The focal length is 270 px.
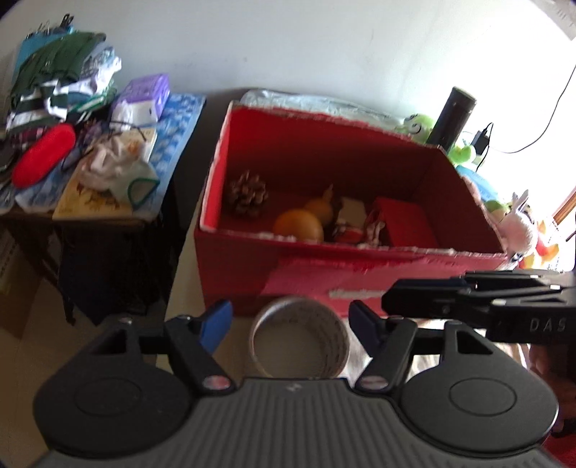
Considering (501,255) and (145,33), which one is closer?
(501,255)

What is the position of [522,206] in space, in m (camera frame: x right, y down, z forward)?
(0.376, -0.055, 0.322)

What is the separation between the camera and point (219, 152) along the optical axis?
214 mm

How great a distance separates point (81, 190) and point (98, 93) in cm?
27.2

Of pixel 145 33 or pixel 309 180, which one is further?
pixel 145 33

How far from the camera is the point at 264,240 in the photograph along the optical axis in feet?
0.53

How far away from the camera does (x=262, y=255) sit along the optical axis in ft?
0.57

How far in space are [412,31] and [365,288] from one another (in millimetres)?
690

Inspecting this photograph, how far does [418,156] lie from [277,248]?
0.28 meters

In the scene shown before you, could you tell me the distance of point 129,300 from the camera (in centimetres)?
82.3

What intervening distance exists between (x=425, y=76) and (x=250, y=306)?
0.75m

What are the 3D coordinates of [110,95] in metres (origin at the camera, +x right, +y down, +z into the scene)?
(-0.432, -0.336, 0.445)

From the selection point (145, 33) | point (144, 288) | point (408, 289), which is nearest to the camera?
point (408, 289)

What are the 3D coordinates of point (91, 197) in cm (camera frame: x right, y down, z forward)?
(-30.2, -6.3, 30.8)

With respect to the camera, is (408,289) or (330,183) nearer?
(408,289)

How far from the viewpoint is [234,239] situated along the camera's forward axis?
16.0 cm

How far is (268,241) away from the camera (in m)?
0.16

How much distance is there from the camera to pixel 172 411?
0.153 ft

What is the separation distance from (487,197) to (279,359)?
1.976 feet

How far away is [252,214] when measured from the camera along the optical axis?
0.33 meters

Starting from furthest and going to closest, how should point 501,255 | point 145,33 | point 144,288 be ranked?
point 144,288 → point 145,33 → point 501,255

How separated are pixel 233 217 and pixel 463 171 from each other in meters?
0.56

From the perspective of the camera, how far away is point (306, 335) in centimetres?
26.0
